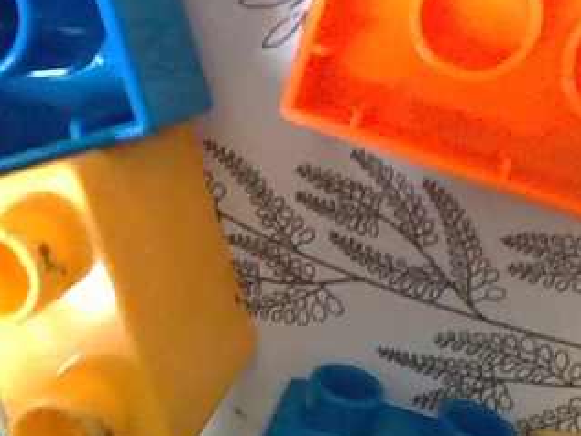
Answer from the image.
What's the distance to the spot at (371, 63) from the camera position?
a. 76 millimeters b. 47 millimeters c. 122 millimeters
a
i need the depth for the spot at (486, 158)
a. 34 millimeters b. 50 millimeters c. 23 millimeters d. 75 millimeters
d
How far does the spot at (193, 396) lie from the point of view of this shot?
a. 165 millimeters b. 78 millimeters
b
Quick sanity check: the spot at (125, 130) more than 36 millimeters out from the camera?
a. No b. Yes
b
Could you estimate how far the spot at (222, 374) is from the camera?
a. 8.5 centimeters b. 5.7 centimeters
a
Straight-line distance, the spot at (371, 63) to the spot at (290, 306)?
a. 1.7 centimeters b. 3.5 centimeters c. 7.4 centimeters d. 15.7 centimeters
b
